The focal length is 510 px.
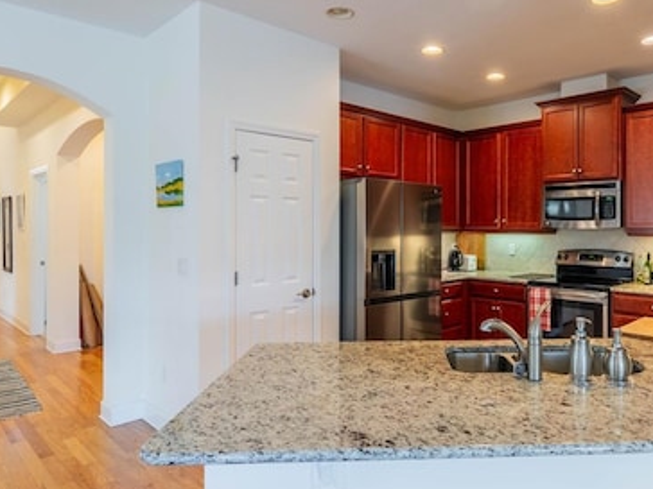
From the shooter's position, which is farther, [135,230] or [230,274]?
[135,230]

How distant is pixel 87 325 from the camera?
6.35m

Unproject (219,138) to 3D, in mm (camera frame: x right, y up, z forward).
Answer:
(-610, 639, 3206)

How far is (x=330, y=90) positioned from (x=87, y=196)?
172 inches

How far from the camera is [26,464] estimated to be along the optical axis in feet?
11.0

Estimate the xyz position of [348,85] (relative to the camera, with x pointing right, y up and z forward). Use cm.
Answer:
(22, 143, 454)

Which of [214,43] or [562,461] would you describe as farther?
[214,43]

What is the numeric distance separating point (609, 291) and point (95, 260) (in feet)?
19.8

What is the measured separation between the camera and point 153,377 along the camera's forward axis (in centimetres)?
381

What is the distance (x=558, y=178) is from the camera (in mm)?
4197

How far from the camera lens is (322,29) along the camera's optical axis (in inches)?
132

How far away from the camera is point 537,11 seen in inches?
111

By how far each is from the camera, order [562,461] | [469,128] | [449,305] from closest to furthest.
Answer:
[562,461]
[449,305]
[469,128]

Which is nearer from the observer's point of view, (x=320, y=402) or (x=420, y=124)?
(x=320, y=402)

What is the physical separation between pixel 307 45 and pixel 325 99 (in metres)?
0.37

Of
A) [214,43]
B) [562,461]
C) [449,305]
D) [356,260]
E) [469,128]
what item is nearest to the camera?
[562,461]

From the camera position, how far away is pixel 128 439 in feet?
11.9

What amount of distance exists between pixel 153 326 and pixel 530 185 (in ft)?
11.1

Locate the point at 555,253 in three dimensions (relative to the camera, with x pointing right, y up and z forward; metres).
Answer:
(2.27, -0.09, 4.76)

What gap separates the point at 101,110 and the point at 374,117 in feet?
6.60

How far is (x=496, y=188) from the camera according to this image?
492 centimetres

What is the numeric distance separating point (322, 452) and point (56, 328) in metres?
5.79

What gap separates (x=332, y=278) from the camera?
376cm
